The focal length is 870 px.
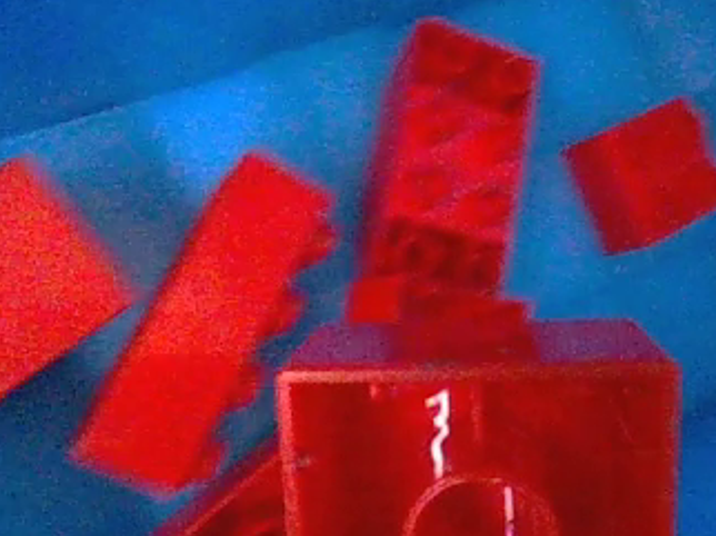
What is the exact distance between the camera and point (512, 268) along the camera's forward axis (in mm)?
223

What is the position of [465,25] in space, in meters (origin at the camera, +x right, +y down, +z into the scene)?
(0.028, -0.063, 0.225)

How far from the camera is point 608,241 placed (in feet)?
0.751

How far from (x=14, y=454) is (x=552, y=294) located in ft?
0.426

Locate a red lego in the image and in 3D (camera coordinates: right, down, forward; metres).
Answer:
(481, 510), at (0.009, 0.017, 0.061)

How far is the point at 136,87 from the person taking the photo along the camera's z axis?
0.187 meters

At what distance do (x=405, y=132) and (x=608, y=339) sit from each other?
132 mm

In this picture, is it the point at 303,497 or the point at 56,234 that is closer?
the point at 303,497

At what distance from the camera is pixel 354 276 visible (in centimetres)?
20.6

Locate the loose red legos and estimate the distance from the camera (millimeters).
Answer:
[203, 314], 164 millimeters

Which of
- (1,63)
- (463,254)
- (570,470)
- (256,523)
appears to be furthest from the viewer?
(463,254)

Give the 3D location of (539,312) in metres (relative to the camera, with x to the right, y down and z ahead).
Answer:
(0.047, 0.012, 0.223)

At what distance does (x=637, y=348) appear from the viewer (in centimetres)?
6.4

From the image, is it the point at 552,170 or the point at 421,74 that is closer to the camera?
the point at 421,74

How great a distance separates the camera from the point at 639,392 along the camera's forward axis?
5.9cm

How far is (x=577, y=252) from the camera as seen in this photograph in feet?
0.752

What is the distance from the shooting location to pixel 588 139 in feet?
0.767

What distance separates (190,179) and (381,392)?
14.4cm
